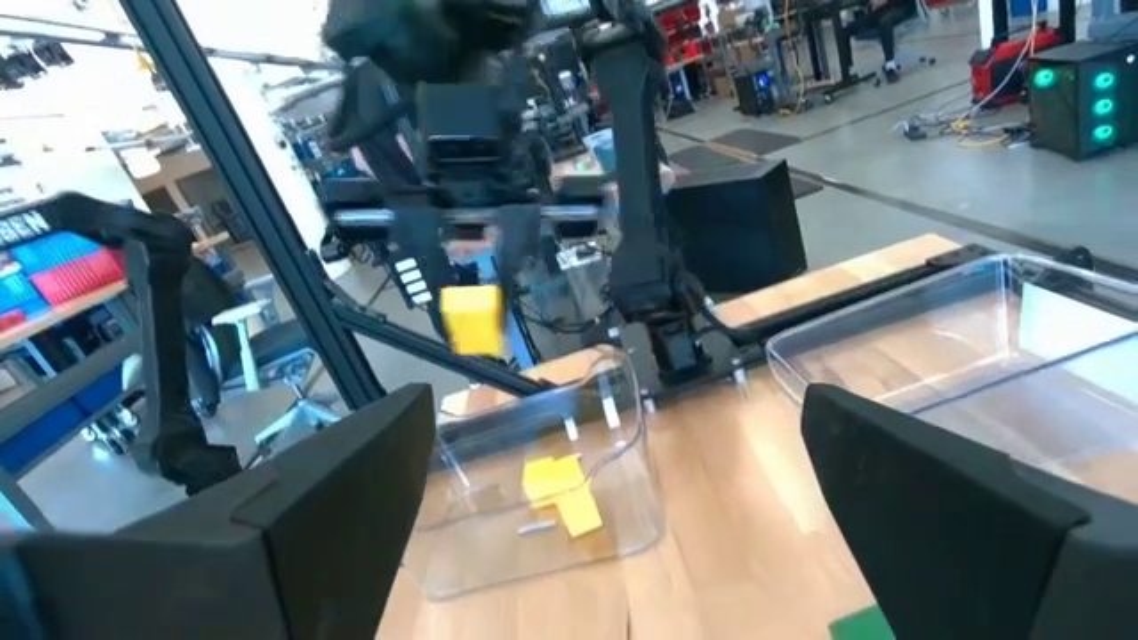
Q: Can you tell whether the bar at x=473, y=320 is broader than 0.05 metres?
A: No
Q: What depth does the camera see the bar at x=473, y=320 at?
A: About 0.333 metres
